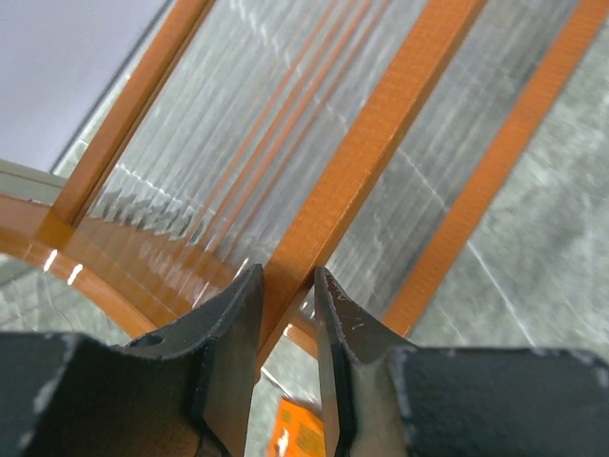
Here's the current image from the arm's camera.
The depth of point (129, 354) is 41 mm.
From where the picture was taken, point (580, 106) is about 269 mm away.
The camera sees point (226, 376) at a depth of 81 mm.
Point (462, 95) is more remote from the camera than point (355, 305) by 196 mm.
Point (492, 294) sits 266 mm from the camera.
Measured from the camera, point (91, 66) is 424 mm away.
